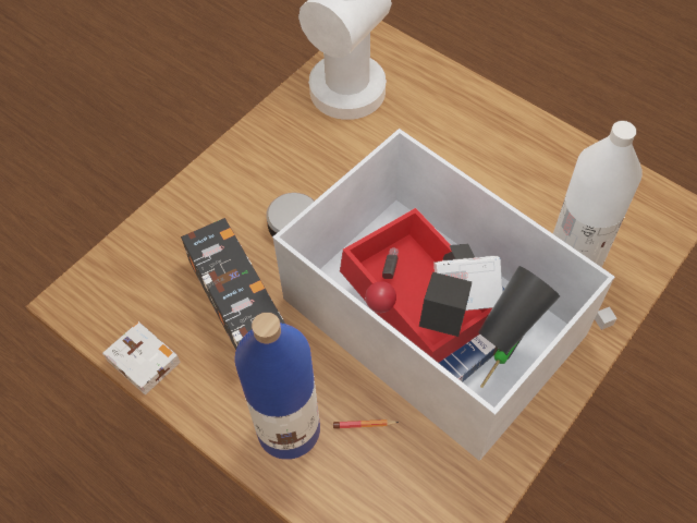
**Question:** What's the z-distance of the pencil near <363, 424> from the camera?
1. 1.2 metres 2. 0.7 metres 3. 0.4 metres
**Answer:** 1

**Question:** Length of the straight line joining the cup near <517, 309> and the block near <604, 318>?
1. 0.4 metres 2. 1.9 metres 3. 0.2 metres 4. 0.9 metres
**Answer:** 3

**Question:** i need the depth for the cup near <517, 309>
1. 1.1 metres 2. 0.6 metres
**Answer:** 1

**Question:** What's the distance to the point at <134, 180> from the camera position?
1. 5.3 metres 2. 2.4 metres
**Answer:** 2

